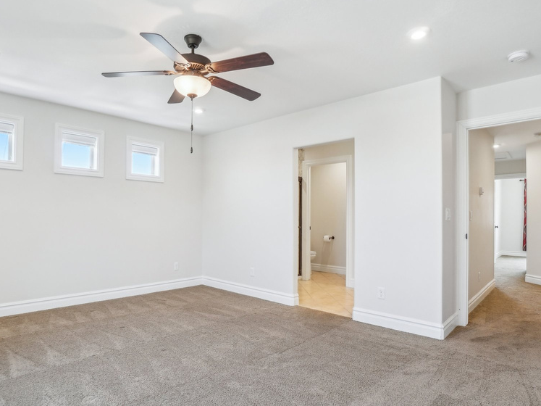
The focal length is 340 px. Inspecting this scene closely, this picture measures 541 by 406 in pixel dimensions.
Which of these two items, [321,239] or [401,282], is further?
[321,239]

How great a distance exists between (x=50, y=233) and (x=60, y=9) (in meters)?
2.88

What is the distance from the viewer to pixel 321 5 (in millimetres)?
2344

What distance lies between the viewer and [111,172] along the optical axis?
478 cm

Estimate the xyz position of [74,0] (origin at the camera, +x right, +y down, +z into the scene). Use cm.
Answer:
(-130, -133, 221)

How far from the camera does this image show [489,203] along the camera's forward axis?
5634 millimetres

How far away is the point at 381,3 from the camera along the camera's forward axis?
233 centimetres

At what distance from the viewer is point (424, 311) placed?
3482mm

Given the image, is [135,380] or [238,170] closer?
[135,380]

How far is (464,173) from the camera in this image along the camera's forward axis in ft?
12.7

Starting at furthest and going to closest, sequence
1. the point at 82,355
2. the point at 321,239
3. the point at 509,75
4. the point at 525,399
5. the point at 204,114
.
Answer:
the point at 321,239 → the point at 204,114 → the point at 509,75 → the point at 82,355 → the point at 525,399

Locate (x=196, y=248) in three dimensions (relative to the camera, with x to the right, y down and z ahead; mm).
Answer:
(-1304, 799, 5803)

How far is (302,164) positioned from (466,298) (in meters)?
3.31

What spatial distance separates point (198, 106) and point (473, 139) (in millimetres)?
3607

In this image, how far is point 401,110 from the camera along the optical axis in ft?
12.2

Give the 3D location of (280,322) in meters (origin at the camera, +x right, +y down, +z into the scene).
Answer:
(0.11, 1.36, 3.79)

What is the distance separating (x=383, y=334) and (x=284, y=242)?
1.76 meters

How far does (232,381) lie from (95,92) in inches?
135

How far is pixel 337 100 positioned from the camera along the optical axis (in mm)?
4193

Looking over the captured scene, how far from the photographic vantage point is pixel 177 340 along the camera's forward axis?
314cm

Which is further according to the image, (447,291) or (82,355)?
(447,291)

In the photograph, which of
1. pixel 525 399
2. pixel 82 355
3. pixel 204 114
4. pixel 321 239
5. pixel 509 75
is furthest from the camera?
pixel 321 239

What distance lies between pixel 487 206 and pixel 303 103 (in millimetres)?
3402
